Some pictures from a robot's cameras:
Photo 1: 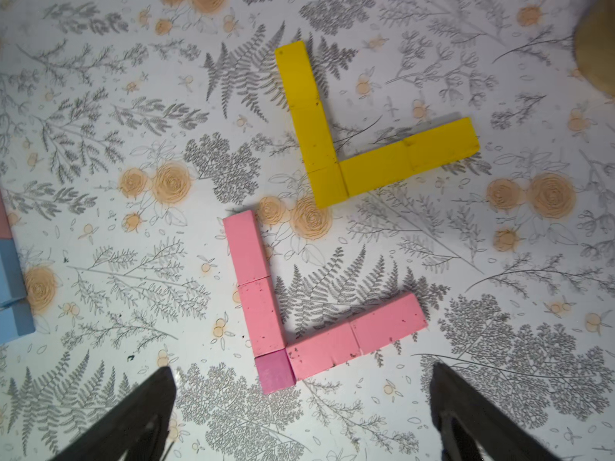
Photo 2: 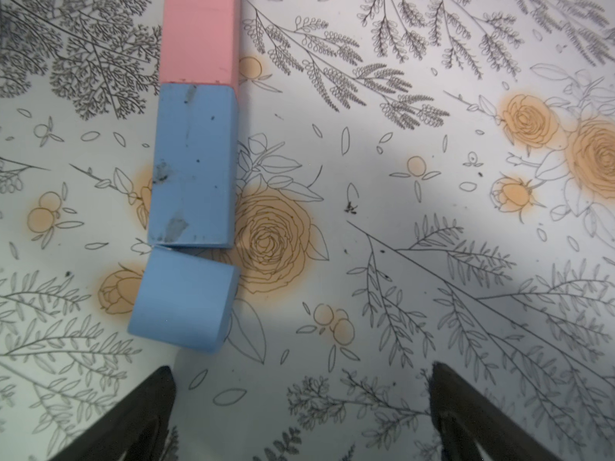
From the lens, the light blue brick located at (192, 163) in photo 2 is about 4.0 in away.
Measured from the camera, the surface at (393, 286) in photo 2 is 4.6 in away.
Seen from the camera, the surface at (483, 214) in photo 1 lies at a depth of 9.6 in.
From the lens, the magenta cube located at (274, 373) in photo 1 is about 8.9 in away.
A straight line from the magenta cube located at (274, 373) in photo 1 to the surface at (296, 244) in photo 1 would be 4.3 in long.
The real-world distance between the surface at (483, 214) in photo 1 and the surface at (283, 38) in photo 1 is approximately 10.1 in.
